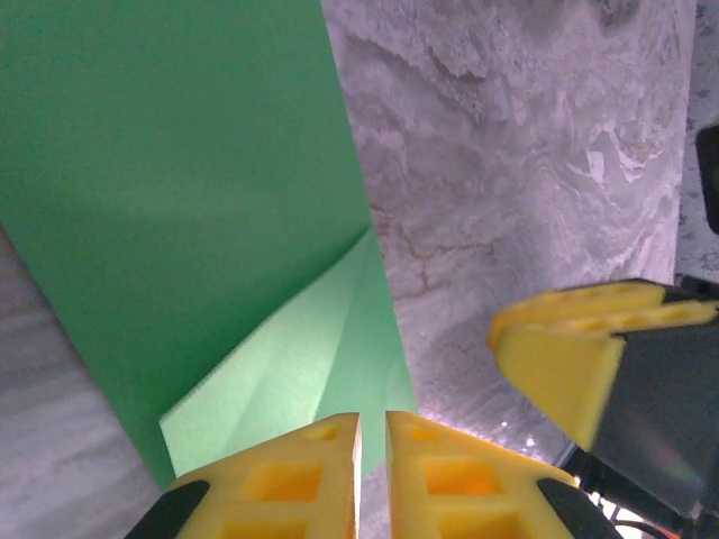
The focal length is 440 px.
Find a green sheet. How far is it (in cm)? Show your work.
Pixel: (181, 179)
Edge pixels: (15, 243), (353, 243)
Size in the image = 353 - 15 = 338 px
Actual size ≈ 9.3 cm
Distance = focal length × actual size / size in the image = 440 × 9.3 / 338 = 12.1 cm
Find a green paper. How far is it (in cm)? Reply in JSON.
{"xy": [326, 356], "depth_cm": 15.4}
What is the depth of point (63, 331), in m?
0.099
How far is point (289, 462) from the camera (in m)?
0.070
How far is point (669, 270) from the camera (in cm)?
47.7
